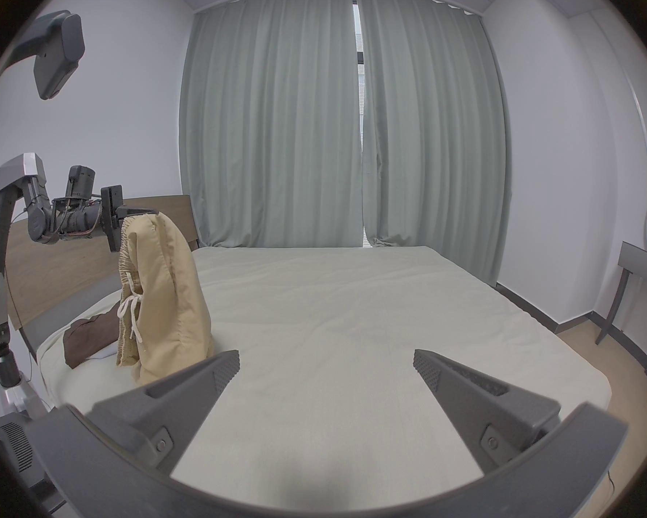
Seen from the camera, the surface at (347,150) lies at a depth of 1.24 m.
Of the surface at (380,194) and the surface at (277,306), the one in front from the camera's view is the surface at (277,306).
The surface at (330,142) has a depth from the camera of 1.23 m.
The surface at (306,151) sits 1.26 m from the camera.
The depth of the surface at (398,189) is 1.29 m.
The estimated distance from the surface at (347,150) to the surface at (306,151) is 0.30 m.
